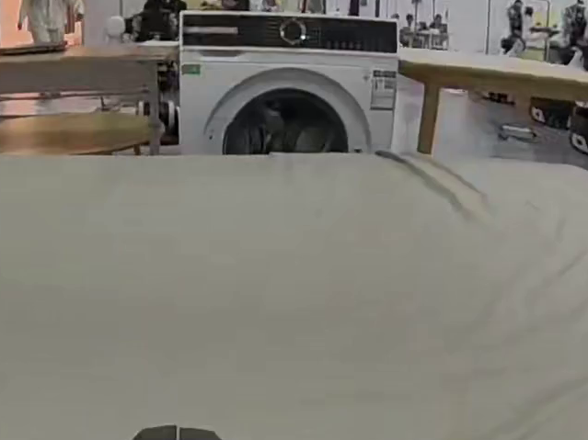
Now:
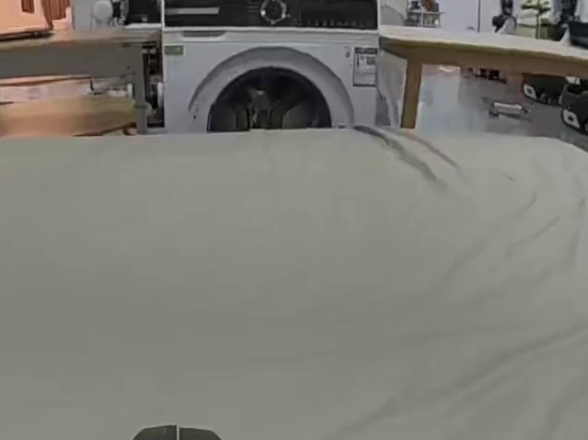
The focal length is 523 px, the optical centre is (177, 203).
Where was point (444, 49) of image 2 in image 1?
[454, 72]
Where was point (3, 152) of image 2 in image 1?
[13, 167]
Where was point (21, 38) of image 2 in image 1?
[34, 52]
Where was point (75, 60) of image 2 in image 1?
[87, 76]
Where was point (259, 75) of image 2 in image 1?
[276, 96]
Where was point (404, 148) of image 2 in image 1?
[428, 175]
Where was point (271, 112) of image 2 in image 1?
[286, 133]
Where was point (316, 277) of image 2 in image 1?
[347, 309]
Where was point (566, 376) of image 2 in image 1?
out of view
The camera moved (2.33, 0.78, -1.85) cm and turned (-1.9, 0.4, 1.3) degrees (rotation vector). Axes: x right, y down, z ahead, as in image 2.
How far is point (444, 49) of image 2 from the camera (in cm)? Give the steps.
Same point in image 1: (454, 72)
Lens distortion: too large to triangulate
Depth: about 124.2 cm
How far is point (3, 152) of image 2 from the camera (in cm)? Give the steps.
Same point in image 1: (13, 167)
Lens distortion: too large to triangulate
Depth: about 94.4 cm
